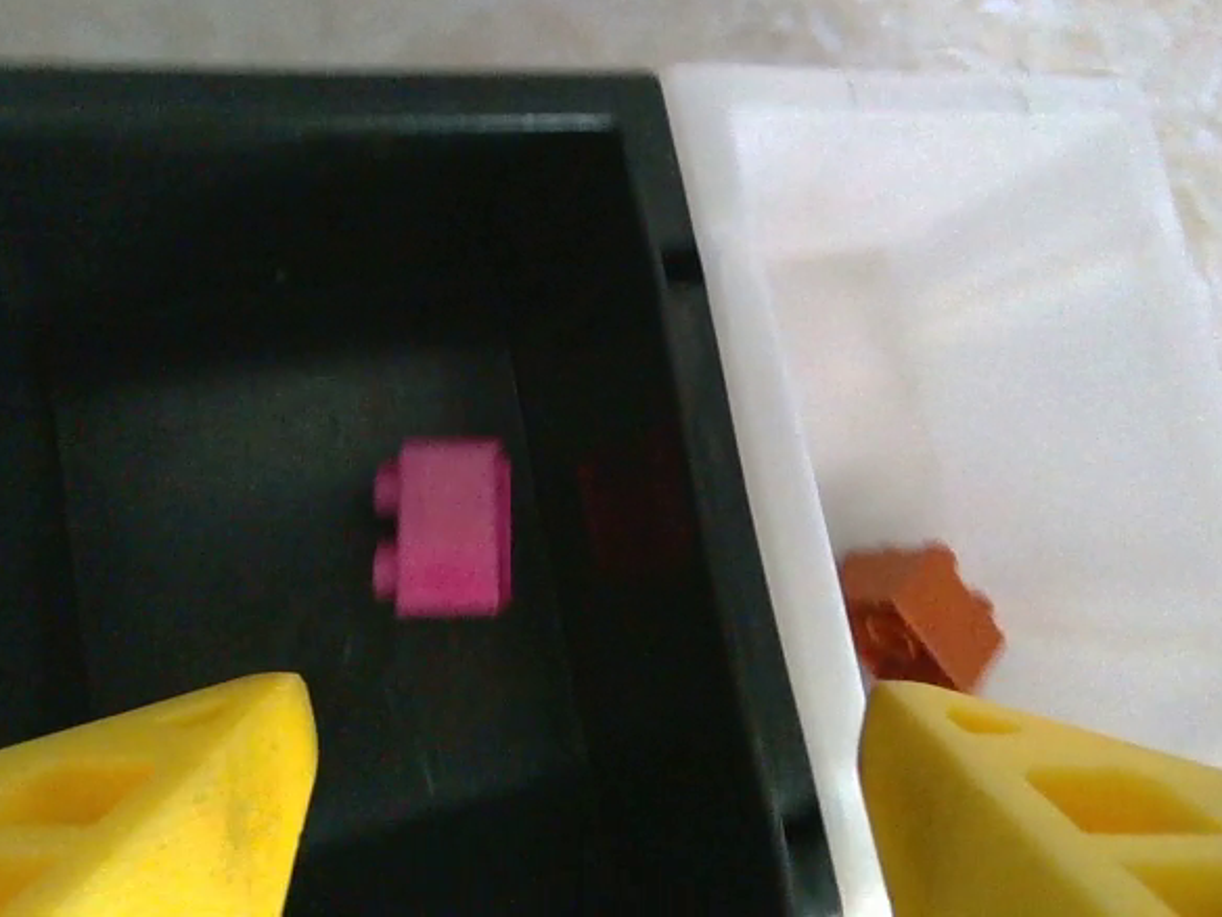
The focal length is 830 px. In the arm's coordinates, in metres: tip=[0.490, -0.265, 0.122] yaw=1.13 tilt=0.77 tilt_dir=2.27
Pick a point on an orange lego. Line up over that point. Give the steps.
Orange lego: at (921, 629)
Going straight down, the gripper lands at: (420, 669)
Gap right in the image: about 0.109 m
Gap up in the image: about 0.010 m
Image right, in the arm's axes = (cos(yaw), sin(yaw)) = (cos(1.13), sin(1.13)) = (0.427, 0.904)
Image up, in the arm's axes = (-sin(yaw), cos(yaw)) = (-0.904, 0.427)
Move = gap right * image right + gap up * image up = 0.109 * (0.427, 0.904) + 0.010 * (-0.904, 0.427) = (0.038, 0.103) m
Target = tip + move = (0.490, -0.265) + (0.038, 0.103) = (0.528, -0.162) m
Length of the move = sqrt(0.038^2 + 0.103^2) = 0.110 m
Already lined up (within 0.02 m)? 0.110 >= 0.02, so no
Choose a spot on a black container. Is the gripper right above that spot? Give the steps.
Black container: at (210, 287)
Going straight down, the gripper lands at: (420, 669)
Gap right in the image: about -0.051 m
Gap up in the image: about 0.077 m
Image right, in the arm's axes = (cos(yaw), sin(yaw)) = (cos(1.13), sin(1.13)) = (0.427, 0.904)
Image up, in the arm's axes = (-sin(yaw), cos(yaw)) = (-0.904, 0.427)
Move = gap right * image right + gap up * image up = -0.051 * (0.427, 0.904) + 0.077 * (-0.904, 0.427) = (-0.091, -0.013) m
Target = tip + move = (0.490, -0.265) + (-0.091, -0.013) = (0.399, -0.278) m
Length of the move = sqrt((-0.091)^2 + (-0.013)^2) = 0.092 m
Lined up (within 0.02 m)? 0.092 >= 0.02, so no
